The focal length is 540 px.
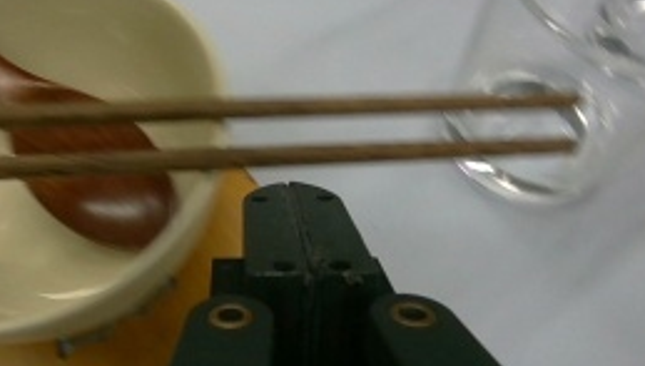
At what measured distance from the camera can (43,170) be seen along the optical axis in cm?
12.7

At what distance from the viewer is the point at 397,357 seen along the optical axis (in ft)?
0.211

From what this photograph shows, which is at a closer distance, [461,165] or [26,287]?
[26,287]

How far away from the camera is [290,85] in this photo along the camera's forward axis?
9.35 inches

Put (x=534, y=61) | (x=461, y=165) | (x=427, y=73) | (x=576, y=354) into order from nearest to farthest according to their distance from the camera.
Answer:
1. (x=534, y=61)
2. (x=576, y=354)
3. (x=461, y=165)
4. (x=427, y=73)

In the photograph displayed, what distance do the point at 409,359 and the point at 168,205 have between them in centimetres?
12.8

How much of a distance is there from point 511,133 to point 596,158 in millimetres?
26

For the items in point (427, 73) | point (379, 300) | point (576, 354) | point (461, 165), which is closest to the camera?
point (379, 300)

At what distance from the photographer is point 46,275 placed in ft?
0.588

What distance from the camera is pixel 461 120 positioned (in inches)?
8.19

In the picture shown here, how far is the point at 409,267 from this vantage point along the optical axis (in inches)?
8.00

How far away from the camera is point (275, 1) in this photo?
26.1 cm

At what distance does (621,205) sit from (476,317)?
7.5 cm

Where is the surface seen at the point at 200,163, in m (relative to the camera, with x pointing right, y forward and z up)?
(-0.032, 0.136, 0.005)

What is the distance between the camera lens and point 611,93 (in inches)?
6.15

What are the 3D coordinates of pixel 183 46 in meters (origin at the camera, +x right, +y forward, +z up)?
(-0.044, 0.165, 0.043)

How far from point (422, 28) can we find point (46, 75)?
0.543ft

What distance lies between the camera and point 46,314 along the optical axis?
11.5 cm

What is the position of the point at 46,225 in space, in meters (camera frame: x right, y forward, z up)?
(-0.102, 0.187, -0.016)

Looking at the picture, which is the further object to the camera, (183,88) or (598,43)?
(598,43)

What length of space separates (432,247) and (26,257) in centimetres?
14.9

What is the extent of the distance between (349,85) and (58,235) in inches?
5.32
